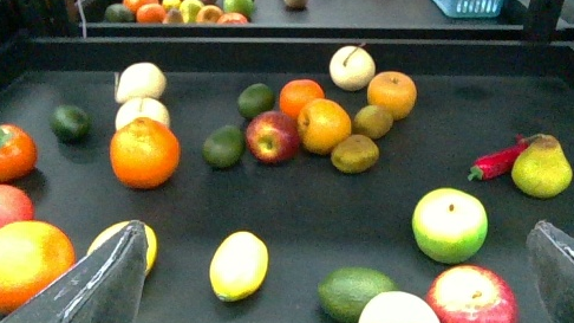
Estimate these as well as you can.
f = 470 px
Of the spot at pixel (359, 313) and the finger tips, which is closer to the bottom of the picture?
The spot at pixel (359, 313).

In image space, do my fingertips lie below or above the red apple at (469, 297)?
Above.

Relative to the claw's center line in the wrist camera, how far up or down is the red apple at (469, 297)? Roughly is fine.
Down: 11 inches.

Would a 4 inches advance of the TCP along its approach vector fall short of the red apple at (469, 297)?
Yes.

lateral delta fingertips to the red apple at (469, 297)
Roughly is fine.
Right: 6 inches.

